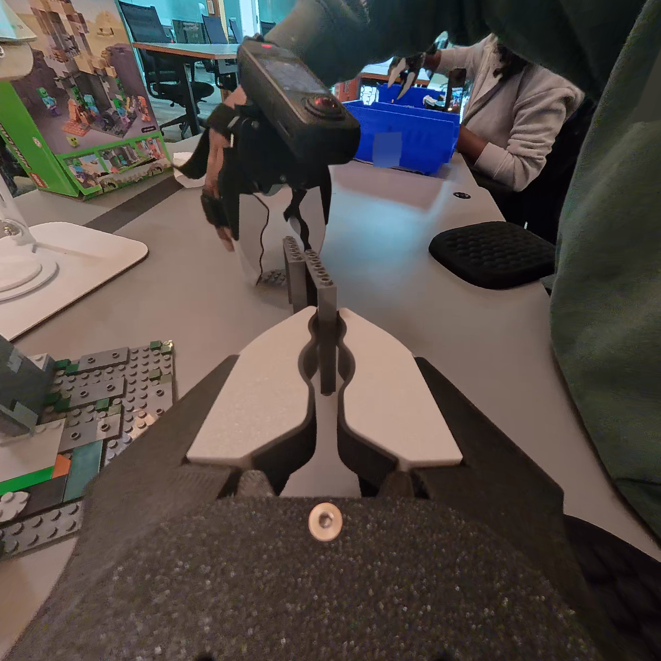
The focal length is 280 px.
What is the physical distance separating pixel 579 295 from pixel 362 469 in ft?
0.866

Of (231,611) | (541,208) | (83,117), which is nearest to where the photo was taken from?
(231,611)

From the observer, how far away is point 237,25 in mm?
4352

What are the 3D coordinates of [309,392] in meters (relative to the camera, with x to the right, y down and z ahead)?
(-0.006, 0.018, 0.080)

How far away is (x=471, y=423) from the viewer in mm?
72

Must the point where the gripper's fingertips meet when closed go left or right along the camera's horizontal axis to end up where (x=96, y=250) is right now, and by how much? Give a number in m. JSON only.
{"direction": "left", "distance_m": 0.274}

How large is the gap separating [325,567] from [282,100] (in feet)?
0.701

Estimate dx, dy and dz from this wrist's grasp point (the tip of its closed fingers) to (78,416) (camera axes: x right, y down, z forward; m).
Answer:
(-0.172, 0.068, 0.047)

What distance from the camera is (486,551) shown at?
46mm

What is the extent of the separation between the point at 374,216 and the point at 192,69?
368.3 cm

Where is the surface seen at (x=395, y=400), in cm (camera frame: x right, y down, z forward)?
(1.8, 2.0, 7.8)

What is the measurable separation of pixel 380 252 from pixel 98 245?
353 mm

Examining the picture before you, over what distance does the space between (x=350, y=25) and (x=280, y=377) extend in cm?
29.9

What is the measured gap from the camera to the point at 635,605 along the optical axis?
0.133 meters

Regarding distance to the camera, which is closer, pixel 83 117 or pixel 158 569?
pixel 158 569

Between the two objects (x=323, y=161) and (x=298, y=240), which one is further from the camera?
(x=298, y=240)

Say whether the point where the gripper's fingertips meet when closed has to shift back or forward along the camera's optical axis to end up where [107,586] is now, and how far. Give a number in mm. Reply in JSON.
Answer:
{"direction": "back", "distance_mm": 103}

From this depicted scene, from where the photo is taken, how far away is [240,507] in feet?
0.166

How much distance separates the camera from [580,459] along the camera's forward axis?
7.98 inches

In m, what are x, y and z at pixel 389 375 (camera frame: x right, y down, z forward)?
(0.019, 0.014, 0.087)

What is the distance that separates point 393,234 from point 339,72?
8.31 inches

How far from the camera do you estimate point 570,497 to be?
0.602ft

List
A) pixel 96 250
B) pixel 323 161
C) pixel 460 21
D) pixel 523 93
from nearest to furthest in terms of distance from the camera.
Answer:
pixel 323 161 < pixel 460 21 < pixel 96 250 < pixel 523 93

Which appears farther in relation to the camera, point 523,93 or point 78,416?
point 523,93

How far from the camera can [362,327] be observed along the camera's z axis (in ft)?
0.363

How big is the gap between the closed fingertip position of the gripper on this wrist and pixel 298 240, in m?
0.273

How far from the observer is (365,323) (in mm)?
114
